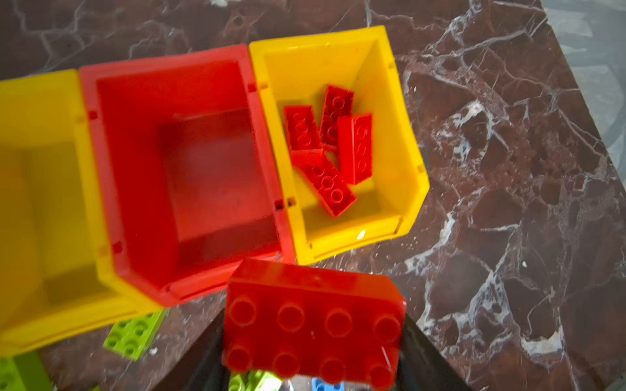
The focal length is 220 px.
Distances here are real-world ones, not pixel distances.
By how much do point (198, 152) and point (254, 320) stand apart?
0.206 m

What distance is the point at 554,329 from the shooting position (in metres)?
0.278

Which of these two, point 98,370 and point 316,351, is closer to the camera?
point 316,351

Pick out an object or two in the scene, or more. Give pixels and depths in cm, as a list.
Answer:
- yellow bin (399,142): 19.7 cm

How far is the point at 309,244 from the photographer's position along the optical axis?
0.646ft

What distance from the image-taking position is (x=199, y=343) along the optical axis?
72 millimetres

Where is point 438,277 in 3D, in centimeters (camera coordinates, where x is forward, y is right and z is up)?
(26.3, 15.2, -9.3)

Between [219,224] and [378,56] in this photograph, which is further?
[219,224]

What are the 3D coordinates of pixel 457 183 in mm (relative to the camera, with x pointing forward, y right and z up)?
(278, 185, 12)

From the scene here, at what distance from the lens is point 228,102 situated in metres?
0.228

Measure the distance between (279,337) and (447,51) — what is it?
14.40 inches

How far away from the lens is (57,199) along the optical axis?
0.213 meters

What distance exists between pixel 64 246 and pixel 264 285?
260mm

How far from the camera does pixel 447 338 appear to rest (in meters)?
0.257

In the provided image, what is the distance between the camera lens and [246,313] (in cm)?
7.7

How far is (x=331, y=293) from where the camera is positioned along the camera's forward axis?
77mm

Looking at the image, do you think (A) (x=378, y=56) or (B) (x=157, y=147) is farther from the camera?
(B) (x=157, y=147)

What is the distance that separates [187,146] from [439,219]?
0.301 meters
